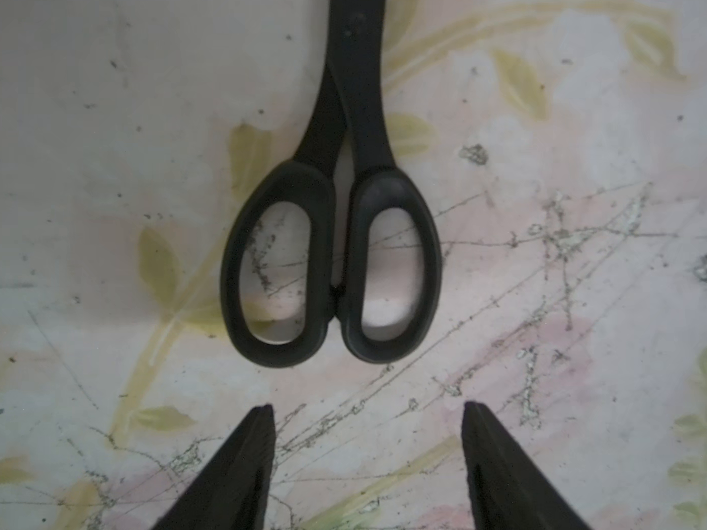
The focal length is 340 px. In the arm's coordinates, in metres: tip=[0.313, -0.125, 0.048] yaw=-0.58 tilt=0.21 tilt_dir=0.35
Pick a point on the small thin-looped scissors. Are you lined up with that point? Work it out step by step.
Small thin-looped scissors: pixel (299, 181)
Where the gripper would land: (359, 363)
Gap right in the picture: about -0.016 m
Gap up in the picture: about 0.060 m
Picture right, in the arm's axes = (cos(yaw), sin(yaw)) = (cos(-0.58), sin(-0.58)) = (0.836, -0.548)
Picture up, in the arm's axes = (-sin(yaw), cos(yaw)) = (0.548, 0.836)
Move = gap right * picture right + gap up * picture up = -0.016 * (0.836, -0.548) + 0.060 * (0.548, 0.836) = (0.020, 0.059) m
New position = tip + move = (0.313, -0.125) + (0.020, 0.059) = (0.333, -0.066) m
Length of the move = sqrt(0.020^2 + 0.059^2) = 0.062 m
Lined up (within 0.02 m)? 0.062 >= 0.02, so no
